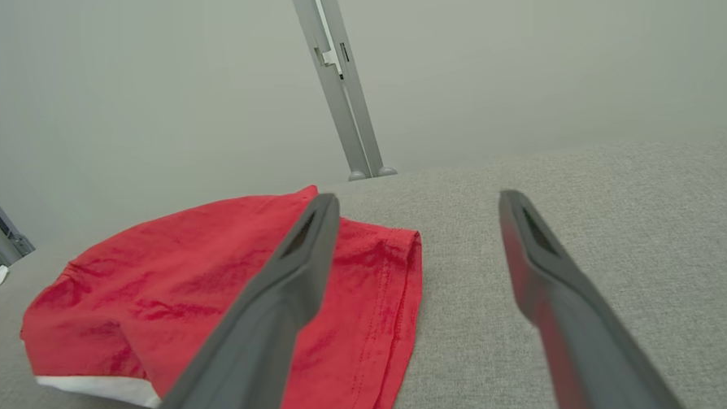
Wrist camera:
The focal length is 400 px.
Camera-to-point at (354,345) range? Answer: 10.8 inches
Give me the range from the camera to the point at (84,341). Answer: 11.3 inches
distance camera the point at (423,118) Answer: 30.4 inches
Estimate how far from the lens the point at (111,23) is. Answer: 32.0 inches
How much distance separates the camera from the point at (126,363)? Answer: 11.2 inches
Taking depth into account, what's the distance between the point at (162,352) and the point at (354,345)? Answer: 4.7 inches
